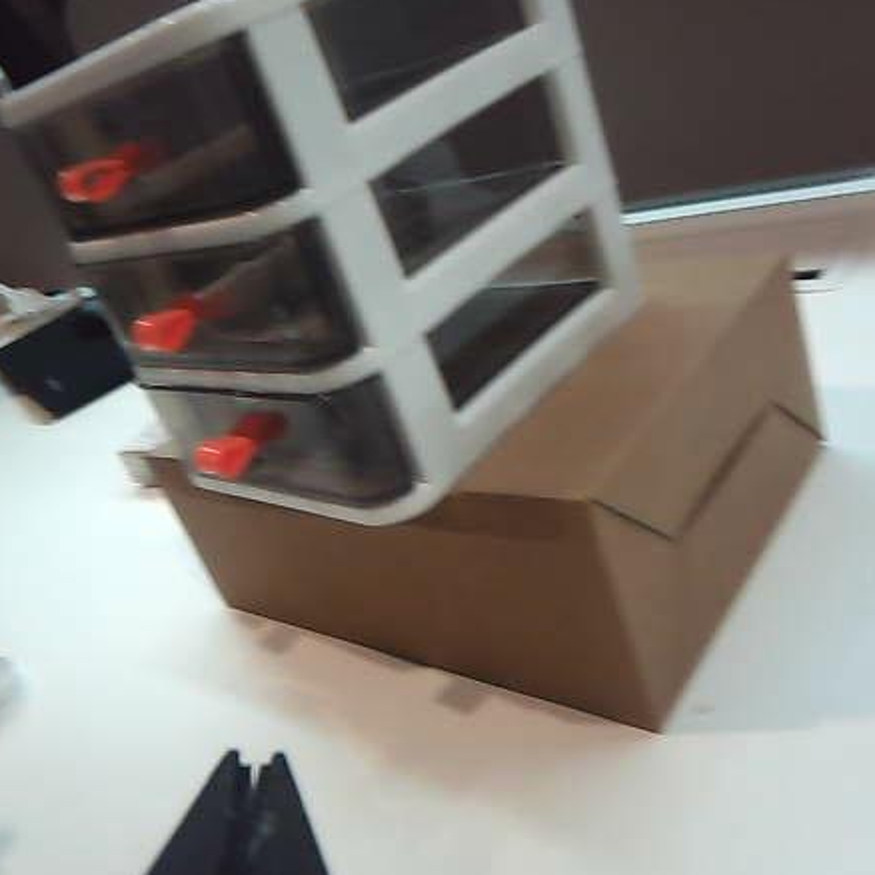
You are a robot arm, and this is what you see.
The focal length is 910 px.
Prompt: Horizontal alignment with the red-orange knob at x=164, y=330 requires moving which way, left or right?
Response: Left.

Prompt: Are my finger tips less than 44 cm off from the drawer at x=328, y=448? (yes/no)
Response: Yes.

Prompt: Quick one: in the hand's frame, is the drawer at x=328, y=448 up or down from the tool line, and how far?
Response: 76 mm down.

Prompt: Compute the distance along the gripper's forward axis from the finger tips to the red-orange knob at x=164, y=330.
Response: 210 mm.

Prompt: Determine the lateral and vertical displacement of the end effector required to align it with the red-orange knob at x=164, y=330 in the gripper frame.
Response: 54 mm left, 45 mm down.

